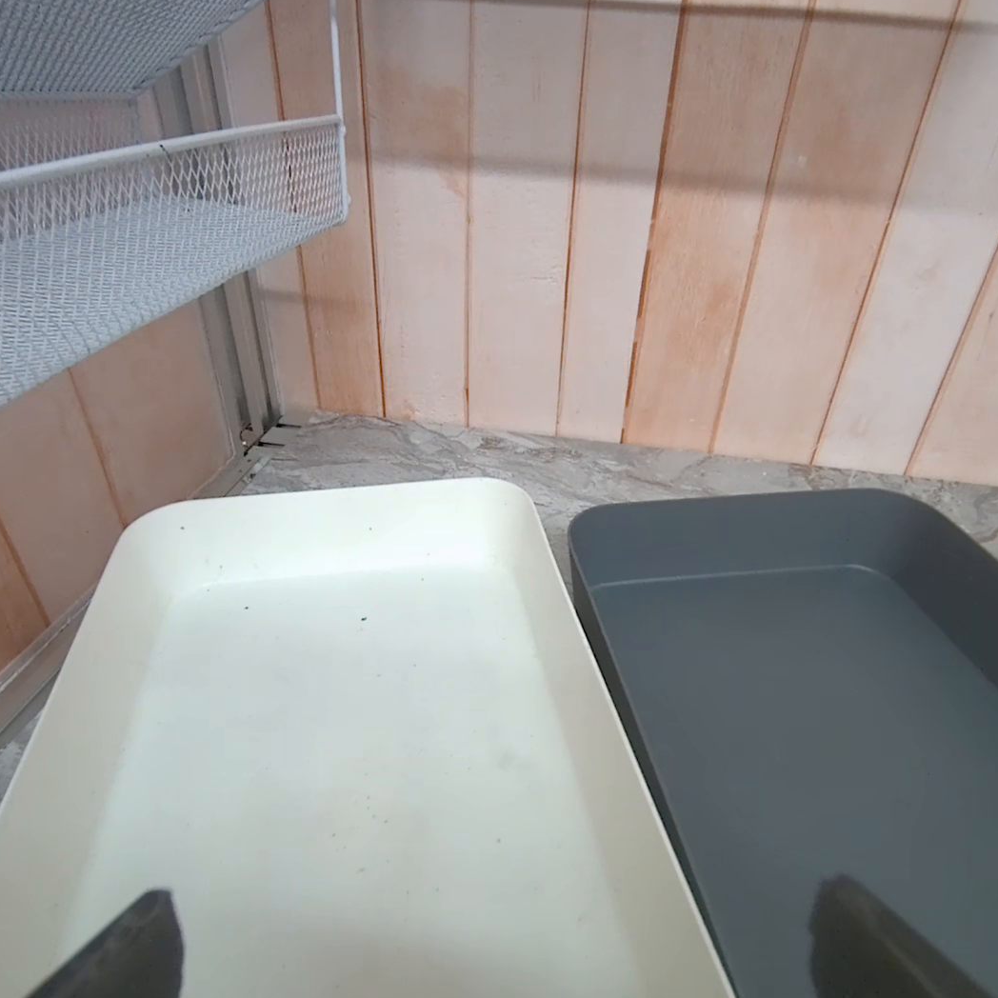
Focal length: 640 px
(1) what's the side-to-side gap from the fingers to the dark grey tray at [880, 724]
Solution: 15.7 centimeters to the right.
(2) what's the side-to-side gap from the fingers to the white tray at [328, 740]
Solution: 6.3 centimeters to the left.
(3) How deep is the white tray at [328, 740] relative to the fingertips, in the gripper's pointing direction?
Solution: Roughly 13.1 centimeters.
(4) How far off is the dark grey tray at [880, 724] from whoever took this picture?
Solution: Roughly 25.8 centimeters.
